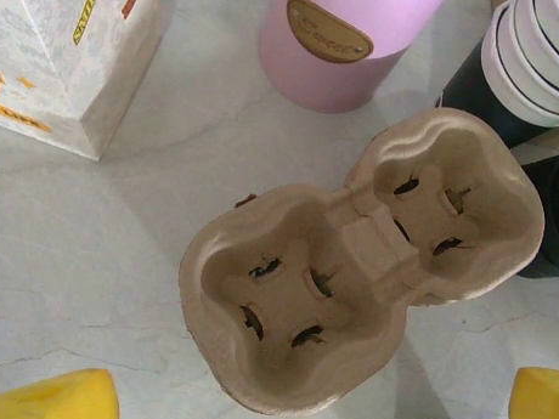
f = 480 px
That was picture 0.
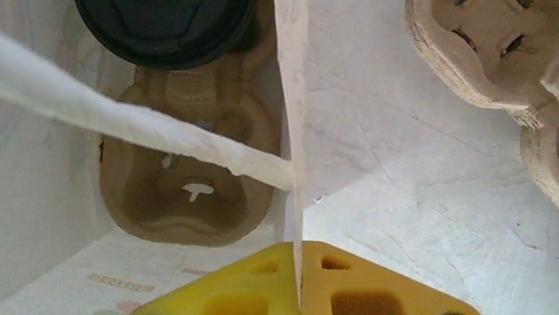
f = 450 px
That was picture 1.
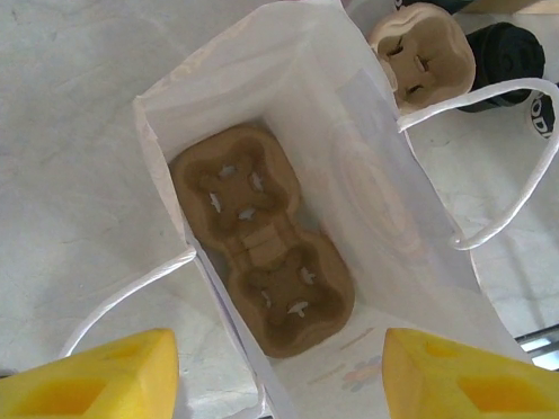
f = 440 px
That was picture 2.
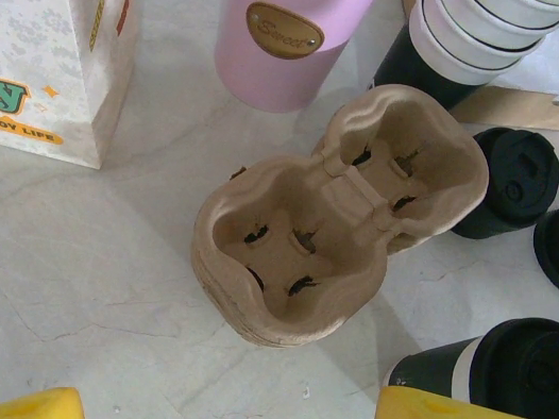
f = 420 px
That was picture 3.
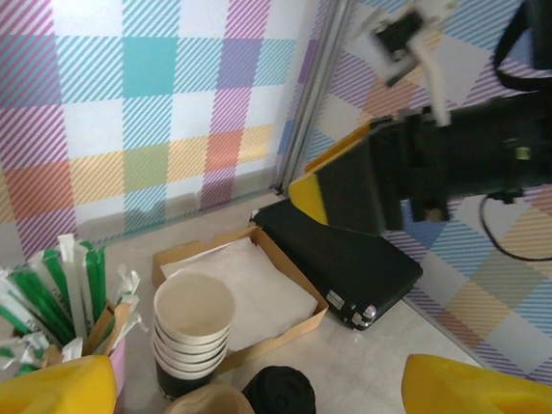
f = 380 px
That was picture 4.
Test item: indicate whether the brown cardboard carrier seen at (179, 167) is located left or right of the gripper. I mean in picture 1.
Left, that's it.
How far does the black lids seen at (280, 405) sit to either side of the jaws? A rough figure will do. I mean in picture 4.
Just about 0.03 m right.
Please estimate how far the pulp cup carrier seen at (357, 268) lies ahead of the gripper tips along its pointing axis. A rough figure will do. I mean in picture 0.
Something like 0.15 m.
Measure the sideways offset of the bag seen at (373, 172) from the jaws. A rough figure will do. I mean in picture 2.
Something like 0.06 m right.
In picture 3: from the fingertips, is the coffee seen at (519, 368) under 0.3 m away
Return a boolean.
true
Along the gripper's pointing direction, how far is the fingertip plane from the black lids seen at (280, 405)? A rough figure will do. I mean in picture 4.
0.24 m in the pointing direction.
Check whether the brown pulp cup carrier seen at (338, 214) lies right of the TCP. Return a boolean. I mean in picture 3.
true
